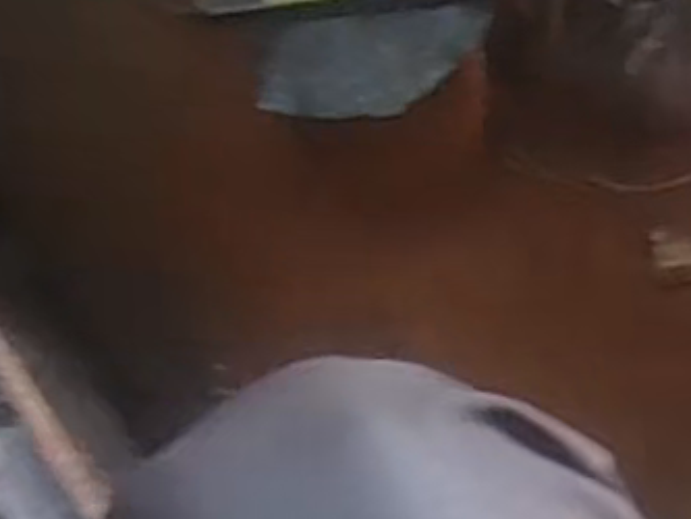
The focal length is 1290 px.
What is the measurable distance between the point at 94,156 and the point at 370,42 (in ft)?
0.808

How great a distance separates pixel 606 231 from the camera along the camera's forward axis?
2.610 feet

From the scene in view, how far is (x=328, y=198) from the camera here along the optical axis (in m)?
0.830

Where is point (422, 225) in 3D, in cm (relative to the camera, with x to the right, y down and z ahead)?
(4.9, -2.2, 82.2)

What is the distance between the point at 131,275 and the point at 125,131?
0.339ft

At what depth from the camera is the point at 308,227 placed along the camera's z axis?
823 millimetres

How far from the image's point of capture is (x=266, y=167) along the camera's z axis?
83.8 cm

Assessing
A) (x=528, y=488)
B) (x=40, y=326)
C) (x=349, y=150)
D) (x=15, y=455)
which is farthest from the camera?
(x=349, y=150)

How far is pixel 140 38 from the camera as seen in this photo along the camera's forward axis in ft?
2.852

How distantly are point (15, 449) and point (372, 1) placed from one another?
297 mm

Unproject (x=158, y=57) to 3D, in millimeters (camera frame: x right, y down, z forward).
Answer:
(-122, -134, 867)

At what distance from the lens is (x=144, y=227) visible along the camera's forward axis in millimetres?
807

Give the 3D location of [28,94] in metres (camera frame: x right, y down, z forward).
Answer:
(-0.196, -0.103, 0.830)

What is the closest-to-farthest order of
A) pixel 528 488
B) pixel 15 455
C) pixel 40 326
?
pixel 528 488
pixel 15 455
pixel 40 326

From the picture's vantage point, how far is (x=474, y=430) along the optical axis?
31.1cm

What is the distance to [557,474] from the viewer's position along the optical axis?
12.38 inches

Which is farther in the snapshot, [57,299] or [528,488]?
[57,299]

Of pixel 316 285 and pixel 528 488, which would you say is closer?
pixel 528 488

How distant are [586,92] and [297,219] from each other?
199mm

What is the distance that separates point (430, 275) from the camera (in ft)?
2.659

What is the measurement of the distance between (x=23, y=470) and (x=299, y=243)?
38.2 centimetres

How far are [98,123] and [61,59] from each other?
0.049 meters

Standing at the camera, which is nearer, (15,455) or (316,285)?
(15,455)
